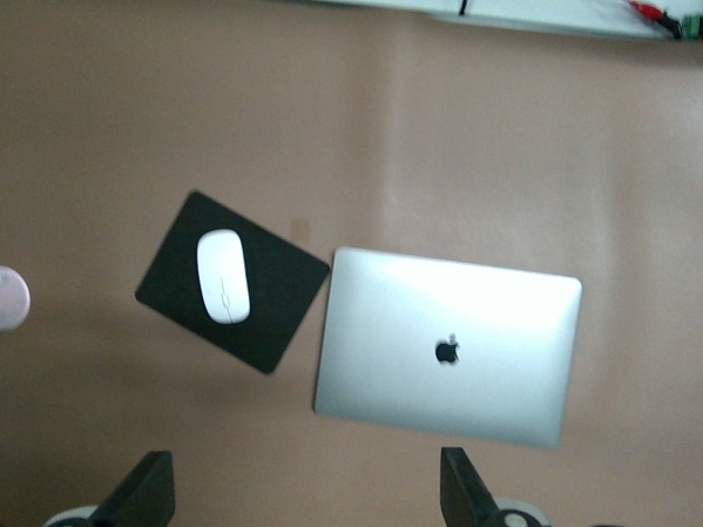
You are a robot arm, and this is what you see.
How much left-right adjustment before the fingers are lined up with the shut laptop at 451,348? Answer: 5.9 inches to the right
How much left-right adjustment before the fingers are lined up with the mouse at 222,275? Answer: 5.2 inches to the left
What's the approach-axis offset to the mouse at 222,275 from the fingertips? Answer: approximately 15.7 inches
Would the gripper still be short of the shut laptop at 451,348 after advancing 40 inches in the direction it points? Yes or no? Answer: no
